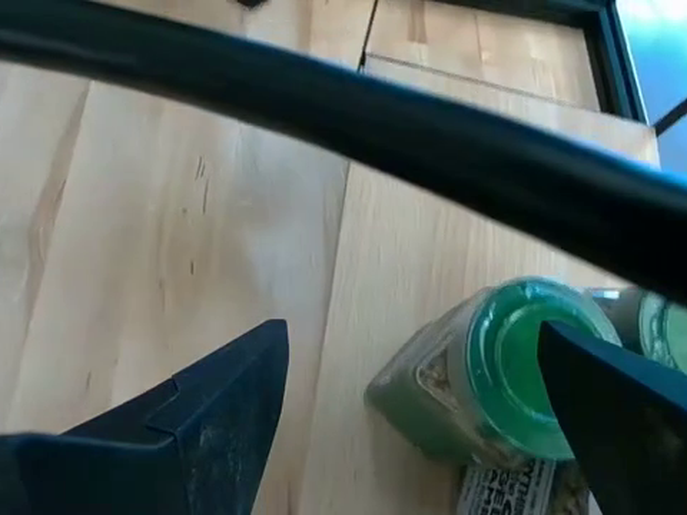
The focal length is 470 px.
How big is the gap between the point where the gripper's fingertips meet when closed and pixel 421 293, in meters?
0.12

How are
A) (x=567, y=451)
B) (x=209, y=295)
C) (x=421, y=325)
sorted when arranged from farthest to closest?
(x=209, y=295) → (x=421, y=325) → (x=567, y=451)

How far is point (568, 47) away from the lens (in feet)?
1.21

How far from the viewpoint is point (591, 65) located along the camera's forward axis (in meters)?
0.36

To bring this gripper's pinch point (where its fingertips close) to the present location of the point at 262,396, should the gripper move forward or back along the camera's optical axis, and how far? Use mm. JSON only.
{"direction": "back", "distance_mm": 19}

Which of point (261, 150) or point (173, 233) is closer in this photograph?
point (173, 233)

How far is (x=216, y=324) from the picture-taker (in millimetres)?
254

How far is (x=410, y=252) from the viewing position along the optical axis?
236 mm

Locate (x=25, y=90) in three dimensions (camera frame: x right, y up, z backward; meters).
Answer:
(-0.188, 0.099, -0.285)

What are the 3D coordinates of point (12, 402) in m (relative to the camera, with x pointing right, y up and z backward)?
(-0.156, -0.069, -0.227)

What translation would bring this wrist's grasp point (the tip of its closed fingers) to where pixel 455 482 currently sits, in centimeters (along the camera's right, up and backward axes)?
(3.2, -8.0, -9.2)

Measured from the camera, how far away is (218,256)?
0.27m

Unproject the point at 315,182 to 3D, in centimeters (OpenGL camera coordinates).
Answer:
(-1.7, 4.7, -29.3)

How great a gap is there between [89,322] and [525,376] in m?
0.22

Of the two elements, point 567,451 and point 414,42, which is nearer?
point 567,451

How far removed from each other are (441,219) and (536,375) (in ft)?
0.47

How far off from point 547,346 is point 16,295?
0.26 m

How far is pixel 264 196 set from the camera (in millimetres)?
284

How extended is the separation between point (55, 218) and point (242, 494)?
23.6cm

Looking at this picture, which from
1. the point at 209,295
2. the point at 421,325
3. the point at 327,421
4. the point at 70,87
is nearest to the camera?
the point at 327,421

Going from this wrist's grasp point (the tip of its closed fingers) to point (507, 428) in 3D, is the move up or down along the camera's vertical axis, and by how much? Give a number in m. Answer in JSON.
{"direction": "down", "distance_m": 0.022}

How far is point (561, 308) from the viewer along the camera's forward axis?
11.6 centimetres

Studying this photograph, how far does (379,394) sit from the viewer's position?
0.634ft

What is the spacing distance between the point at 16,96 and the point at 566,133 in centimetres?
33.0

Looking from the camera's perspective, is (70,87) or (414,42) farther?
(414,42)

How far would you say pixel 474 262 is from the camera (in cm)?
23.9

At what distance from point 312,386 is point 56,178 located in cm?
18.5
